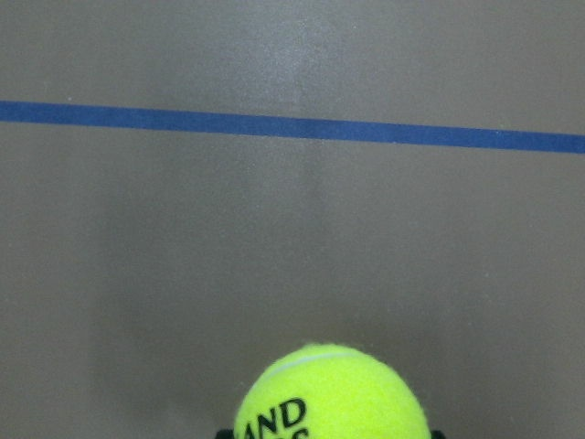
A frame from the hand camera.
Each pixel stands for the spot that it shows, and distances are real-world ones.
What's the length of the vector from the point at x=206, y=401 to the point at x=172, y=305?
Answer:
distance from the point at x=206, y=401 to the point at x=172, y=305 is roughly 4.2 centimeters
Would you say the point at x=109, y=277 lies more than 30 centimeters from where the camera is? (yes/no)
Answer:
no
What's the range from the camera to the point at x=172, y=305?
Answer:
From where the picture was taken, the point at x=172, y=305 is about 18.3 centimeters away.
